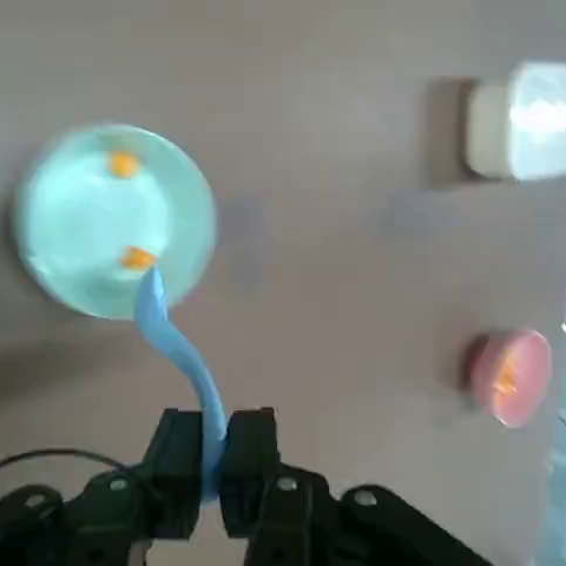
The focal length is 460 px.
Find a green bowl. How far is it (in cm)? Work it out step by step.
Location: (44, 230)
Edges: (13, 222), (215, 222)
Apparent size = 215 - 13 = 202 px
Real size ≈ 12.9 cm
Distance = focal length × real size / apparent size = 460 × 12.9 / 202 = 29.4 cm
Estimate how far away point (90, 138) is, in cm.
27.4
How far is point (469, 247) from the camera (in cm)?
58.9
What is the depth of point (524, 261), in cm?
68.5
